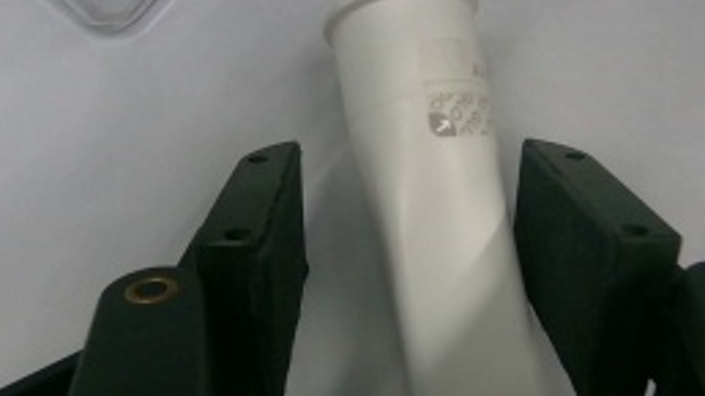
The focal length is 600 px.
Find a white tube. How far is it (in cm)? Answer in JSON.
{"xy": [403, 36], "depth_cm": 9.1}
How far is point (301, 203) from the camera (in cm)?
10.8
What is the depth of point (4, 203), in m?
0.115
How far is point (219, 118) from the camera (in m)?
0.116
